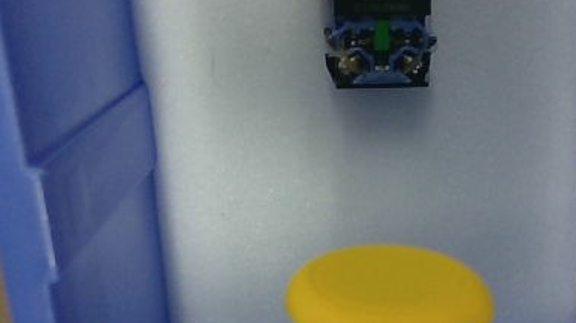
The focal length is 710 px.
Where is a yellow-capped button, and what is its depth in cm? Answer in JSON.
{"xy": [386, 305], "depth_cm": 13.8}
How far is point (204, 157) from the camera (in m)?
0.274
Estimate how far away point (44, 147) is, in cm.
18.0
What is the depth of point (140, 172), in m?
0.253
